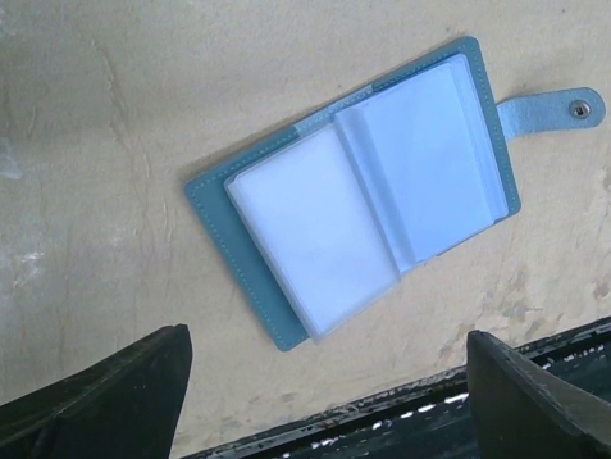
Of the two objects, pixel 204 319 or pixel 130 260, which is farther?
pixel 204 319

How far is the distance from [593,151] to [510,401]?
0.264 m

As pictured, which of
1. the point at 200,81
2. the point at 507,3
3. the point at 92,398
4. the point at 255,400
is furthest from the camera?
the point at 255,400

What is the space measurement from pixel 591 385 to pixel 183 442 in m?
0.286

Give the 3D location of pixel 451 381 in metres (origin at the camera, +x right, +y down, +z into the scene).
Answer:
(0.095, 0.099, 0.348)

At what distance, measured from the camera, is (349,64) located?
261 mm

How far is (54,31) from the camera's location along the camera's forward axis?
0.227 m

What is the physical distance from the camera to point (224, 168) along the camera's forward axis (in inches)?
10.06

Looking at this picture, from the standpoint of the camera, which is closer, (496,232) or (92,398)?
(92,398)

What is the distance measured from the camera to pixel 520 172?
0.307 metres

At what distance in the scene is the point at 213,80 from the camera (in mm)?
248

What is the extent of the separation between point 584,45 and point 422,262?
0.148 m

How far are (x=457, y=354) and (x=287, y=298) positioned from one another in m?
0.139

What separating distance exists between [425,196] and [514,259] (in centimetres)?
8.5

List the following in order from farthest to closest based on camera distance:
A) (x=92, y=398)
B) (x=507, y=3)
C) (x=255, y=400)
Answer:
1. (x=255, y=400)
2. (x=507, y=3)
3. (x=92, y=398)

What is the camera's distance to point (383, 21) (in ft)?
0.847

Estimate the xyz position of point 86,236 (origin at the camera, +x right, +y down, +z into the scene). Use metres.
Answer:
(-0.098, 0.003, 0.257)

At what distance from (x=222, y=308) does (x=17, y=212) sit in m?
0.102

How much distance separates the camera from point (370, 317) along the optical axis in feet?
1.030

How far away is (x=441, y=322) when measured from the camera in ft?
1.081

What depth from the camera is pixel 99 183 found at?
0.251m

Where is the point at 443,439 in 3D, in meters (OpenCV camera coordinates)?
(0.093, 0.141, 0.358)

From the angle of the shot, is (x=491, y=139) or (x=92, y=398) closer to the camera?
(x=92, y=398)
